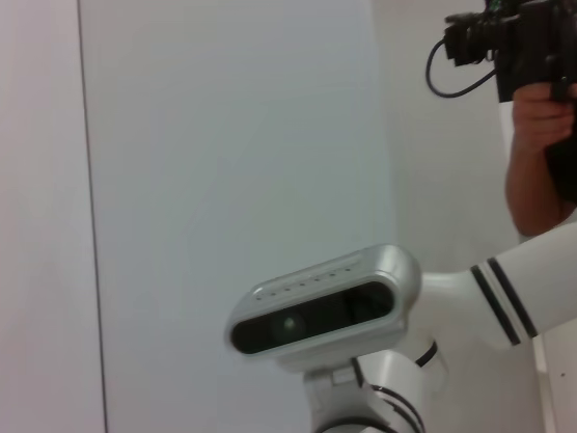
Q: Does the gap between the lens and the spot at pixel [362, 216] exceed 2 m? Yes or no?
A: No.
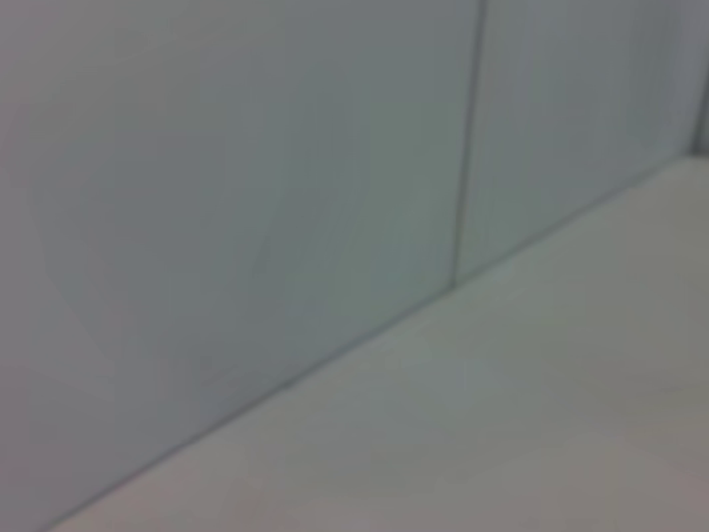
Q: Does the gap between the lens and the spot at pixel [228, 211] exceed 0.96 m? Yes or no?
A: No.
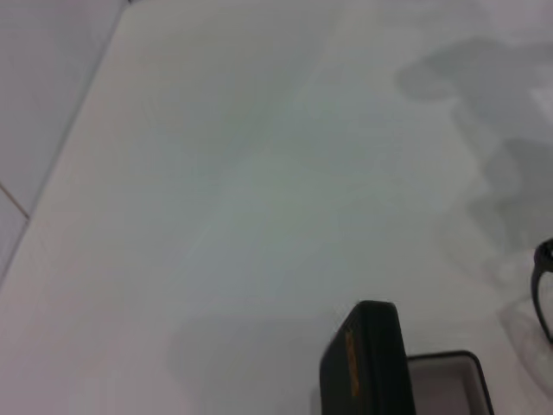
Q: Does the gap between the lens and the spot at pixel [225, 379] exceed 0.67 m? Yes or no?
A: No.
